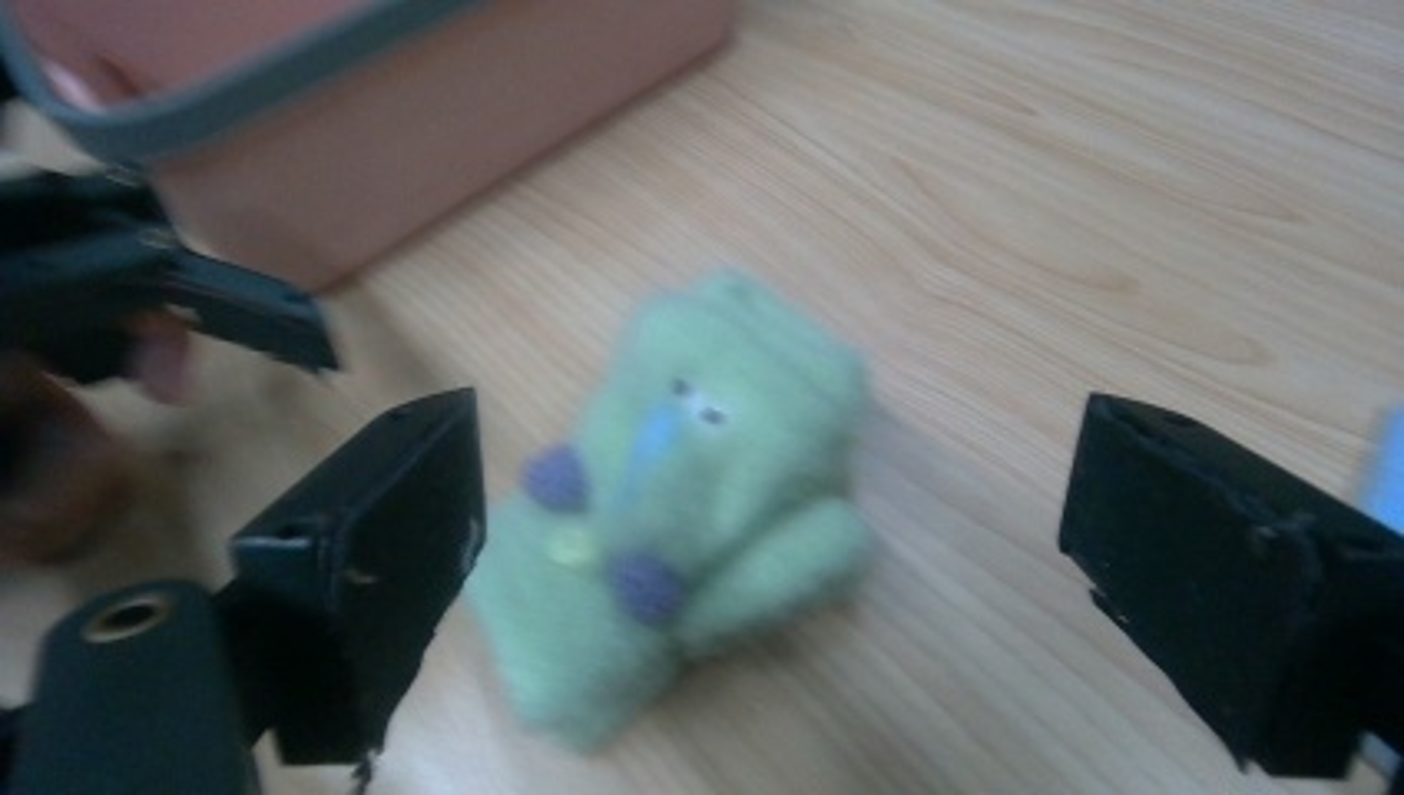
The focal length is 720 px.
Prompt: Tell me how long the fluffy green mitten is, end to end. [m] Roughly is fine.
Response: It's 0.11 metres long.

Prompt: I need the width of the fluffy green mitten. [m] Roughly is fine.
Response: I'd estimate 0.07 metres.

